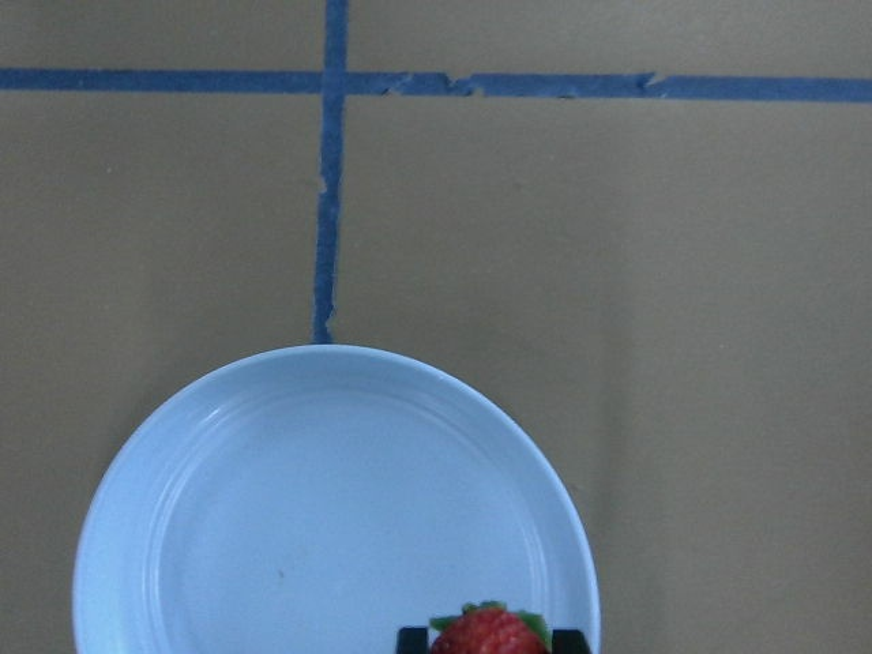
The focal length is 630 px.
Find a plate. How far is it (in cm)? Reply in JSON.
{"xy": [273, 519], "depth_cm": 26.4}
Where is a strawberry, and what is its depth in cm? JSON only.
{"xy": [488, 635], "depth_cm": 14.7}
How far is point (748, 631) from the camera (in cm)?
25.3
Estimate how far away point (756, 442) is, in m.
0.255
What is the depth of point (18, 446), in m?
0.277
